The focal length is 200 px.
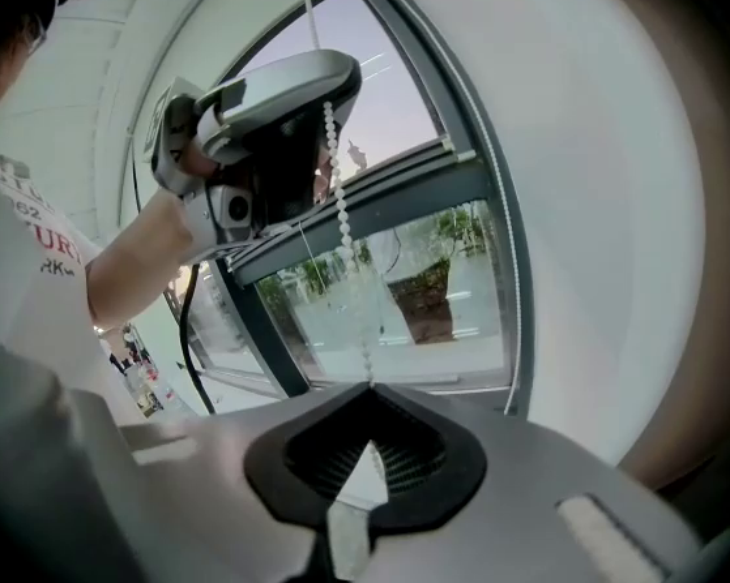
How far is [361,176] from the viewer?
382mm

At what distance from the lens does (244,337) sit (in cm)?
75.0

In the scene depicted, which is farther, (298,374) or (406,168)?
(298,374)

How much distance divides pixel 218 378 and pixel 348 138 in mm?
1913

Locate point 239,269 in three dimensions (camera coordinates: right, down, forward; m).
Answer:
(-0.454, -0.079, 0.649)

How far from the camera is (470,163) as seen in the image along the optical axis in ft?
0.956

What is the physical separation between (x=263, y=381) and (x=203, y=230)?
4.320 ft

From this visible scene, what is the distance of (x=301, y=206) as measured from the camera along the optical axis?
0.144 metres

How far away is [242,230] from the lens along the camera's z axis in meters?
0.139

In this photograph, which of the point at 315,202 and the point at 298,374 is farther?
the point at 298,374

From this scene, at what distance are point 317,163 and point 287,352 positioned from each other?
86.1 centimetres

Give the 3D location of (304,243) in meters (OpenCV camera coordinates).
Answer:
(-0.157, -0.125, 0.494)

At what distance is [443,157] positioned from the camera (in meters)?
0.302

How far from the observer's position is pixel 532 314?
316mm

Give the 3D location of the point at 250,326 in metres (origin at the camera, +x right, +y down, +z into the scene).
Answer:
(-0.462, 0.142, 0.729)

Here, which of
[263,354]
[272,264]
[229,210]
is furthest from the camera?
[263,354]

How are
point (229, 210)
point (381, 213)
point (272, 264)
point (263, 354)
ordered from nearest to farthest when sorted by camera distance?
point (229, 210), point (381, 213), point (272, 264), point (263, 354)

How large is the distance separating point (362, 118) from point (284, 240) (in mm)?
369

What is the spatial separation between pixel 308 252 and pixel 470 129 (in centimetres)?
44.9

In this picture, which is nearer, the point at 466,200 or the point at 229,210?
the point at 229,210

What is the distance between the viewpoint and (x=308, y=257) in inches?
20.20

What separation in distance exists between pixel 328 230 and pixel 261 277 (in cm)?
31.8

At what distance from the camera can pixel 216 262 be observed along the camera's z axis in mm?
629
